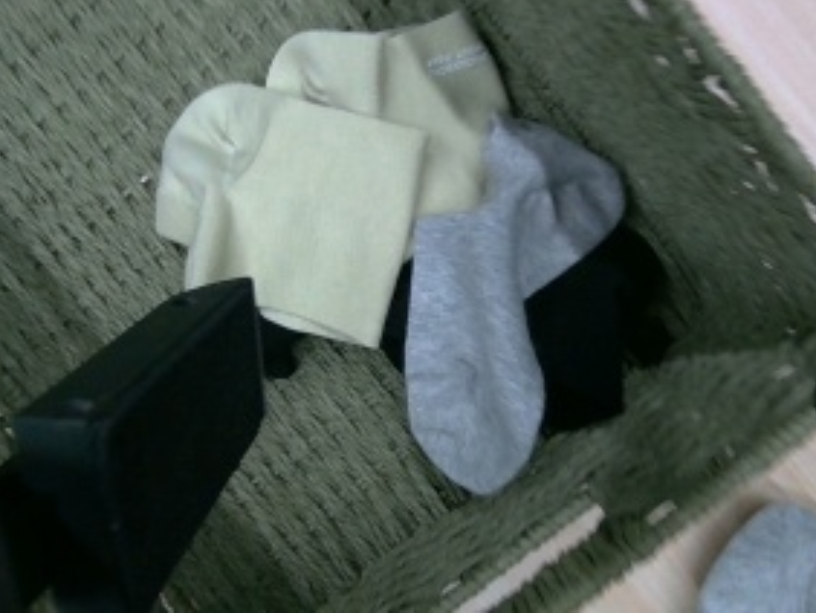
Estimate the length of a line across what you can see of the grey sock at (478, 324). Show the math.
Real size: about 12.5 cm
Edge pixels: (429, 456), (551, 132)
Size in pixels = sqrt((551 - 429)^2 + (456 - 132)^2) = 346 px
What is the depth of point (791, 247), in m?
0.169
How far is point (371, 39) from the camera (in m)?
0.230
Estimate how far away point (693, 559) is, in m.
0.268
